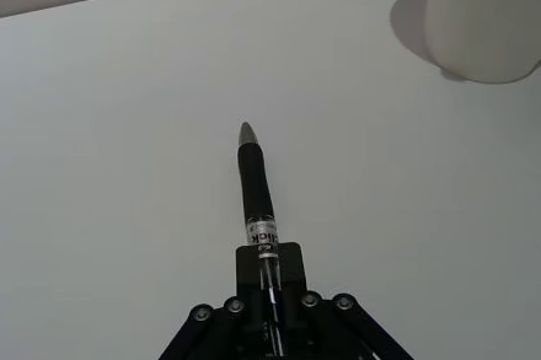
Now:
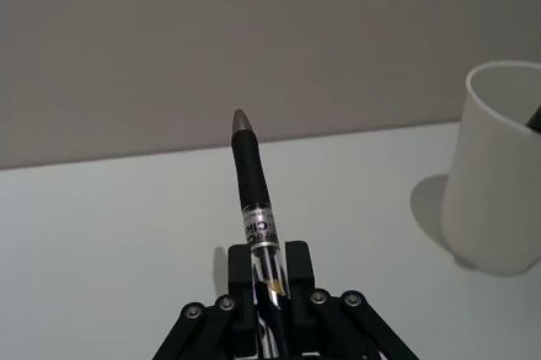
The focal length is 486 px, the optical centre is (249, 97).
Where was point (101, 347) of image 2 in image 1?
[18, 210]
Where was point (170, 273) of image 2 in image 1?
[100, 124]
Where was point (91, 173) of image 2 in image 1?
[6, 31]
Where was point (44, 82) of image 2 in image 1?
out of view
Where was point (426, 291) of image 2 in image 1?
[407, 110]
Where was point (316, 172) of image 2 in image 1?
[276, 0]
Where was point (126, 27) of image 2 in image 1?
out of view
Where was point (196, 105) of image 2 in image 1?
out of view
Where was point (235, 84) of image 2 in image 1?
out of view
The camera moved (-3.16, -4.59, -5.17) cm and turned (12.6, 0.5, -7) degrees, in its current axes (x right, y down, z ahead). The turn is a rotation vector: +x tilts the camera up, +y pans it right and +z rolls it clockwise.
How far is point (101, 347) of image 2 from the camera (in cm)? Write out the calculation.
In image 1: (18, 210)
Lens distortion: small
With the camera's turn undone = (18, 210) rotated by (-12.6, -0.5, 7) degrees = (-24, 298)
Disparity in x = -24 - 101 = -125 px
Pixels from centre = -24 - 249 = -273 px
Depth = (focal length * move right - pixels from centre * move ahead) / disparity = (486 * (-3.16) - (-273) * (-5.17)) / (-125) = (-1535.76 - 1411.41) / (-125) = -2947.17 / (-125) = 23.6 cm
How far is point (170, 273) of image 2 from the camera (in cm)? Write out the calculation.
In image 1: (100, 124)
Lens distortion: small
With the camera's turn undone = (100, 124) rotated by (-12.6, -0.5, 7) degrees = (81, 215)
Disparity in x = 81 - 170 = -89 px
Pixels from centre = 81 - 249 = -168 px
Depth = (focal length * move right - pixels from centre * move ahead) / disparity = (486 * (-3.16) - (-168) * (-5.17)) / (-89) = (-1535.76 - 868.56) / (-89) = -2404.32 / (-89) = 27.0 cm
